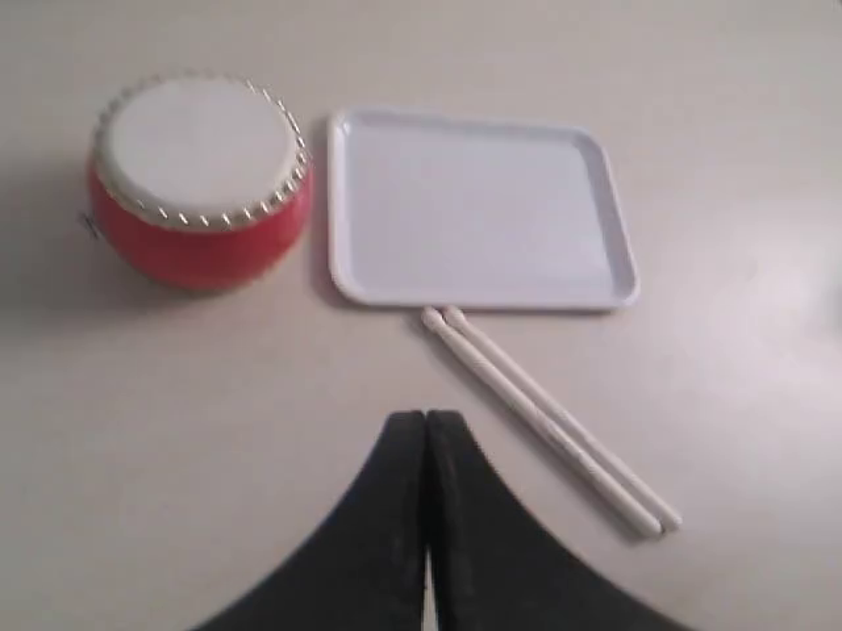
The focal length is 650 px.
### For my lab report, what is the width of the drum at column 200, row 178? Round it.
approximately 0.13 metres

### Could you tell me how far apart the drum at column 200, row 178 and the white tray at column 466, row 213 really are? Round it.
approximately 0.23 metres

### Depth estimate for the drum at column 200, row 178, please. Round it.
approximately 0.37 metres

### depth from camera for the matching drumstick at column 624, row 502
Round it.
approximately 0.45 metres

